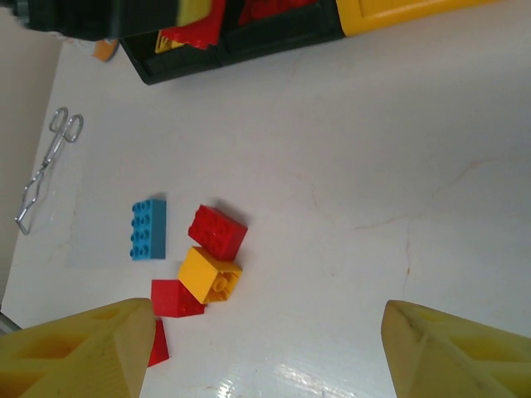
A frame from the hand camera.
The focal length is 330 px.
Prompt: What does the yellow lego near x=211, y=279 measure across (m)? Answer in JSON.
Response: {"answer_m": 0.035}

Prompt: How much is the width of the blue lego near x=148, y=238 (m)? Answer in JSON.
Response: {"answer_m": 0.036}

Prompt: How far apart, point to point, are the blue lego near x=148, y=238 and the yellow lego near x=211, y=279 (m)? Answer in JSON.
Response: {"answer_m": 0.112}

